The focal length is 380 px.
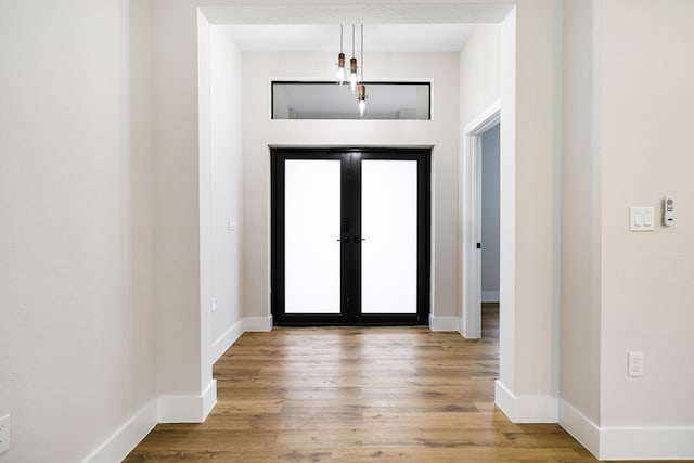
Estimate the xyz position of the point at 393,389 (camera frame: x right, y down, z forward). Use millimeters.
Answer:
(325, 1117, 2705)

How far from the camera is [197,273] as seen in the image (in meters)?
2.28

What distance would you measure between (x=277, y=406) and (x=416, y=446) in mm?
929

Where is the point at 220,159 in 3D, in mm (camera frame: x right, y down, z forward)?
(-1159, -657, 3518)

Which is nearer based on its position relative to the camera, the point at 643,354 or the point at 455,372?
the point at 643,354

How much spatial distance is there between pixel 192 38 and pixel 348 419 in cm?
244

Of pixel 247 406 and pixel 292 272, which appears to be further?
pixel 292 272

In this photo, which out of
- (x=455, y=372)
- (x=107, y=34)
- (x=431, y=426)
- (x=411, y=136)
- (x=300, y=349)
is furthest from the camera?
(x=411, y=136)

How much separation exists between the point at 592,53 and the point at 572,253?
1.05 m

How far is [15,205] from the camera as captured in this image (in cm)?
130

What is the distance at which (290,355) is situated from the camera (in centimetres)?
347

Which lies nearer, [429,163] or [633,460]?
[633,460]

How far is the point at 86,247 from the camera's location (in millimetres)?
1660

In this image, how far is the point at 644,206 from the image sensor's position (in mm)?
1910

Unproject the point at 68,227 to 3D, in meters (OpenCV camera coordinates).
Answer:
(-1.13, -0.02, 1.56)

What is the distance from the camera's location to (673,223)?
190 cm

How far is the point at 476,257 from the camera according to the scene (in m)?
4.04

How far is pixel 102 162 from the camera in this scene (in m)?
1.78

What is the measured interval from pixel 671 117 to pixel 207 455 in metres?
2.86

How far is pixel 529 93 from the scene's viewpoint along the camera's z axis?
2275 mm

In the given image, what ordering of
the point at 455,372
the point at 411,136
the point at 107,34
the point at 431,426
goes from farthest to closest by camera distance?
the point at 411,136 → the point at 455,372 → the point at 431,426 → the point at 107,34

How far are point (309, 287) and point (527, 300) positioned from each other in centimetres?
273

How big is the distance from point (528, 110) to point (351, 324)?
10.1 feet
